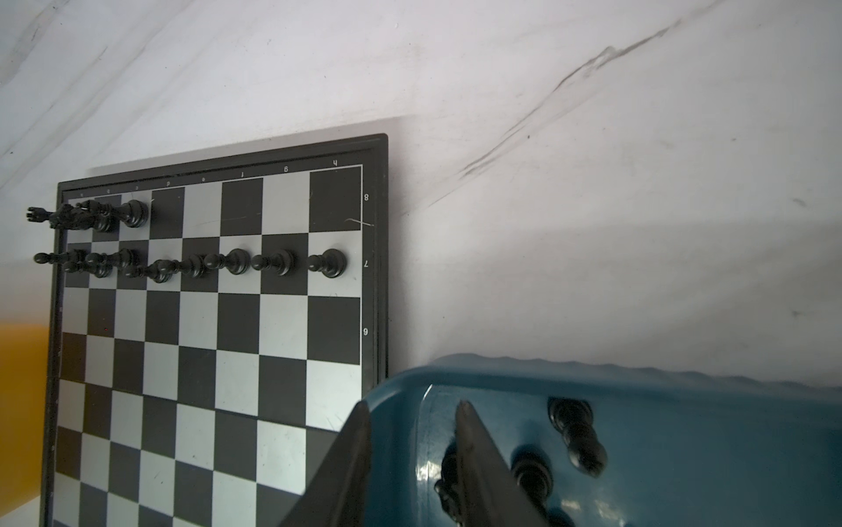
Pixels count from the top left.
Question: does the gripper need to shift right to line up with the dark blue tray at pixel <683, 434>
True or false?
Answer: true

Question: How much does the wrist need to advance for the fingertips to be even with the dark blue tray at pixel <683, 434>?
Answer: about 2.1 cm

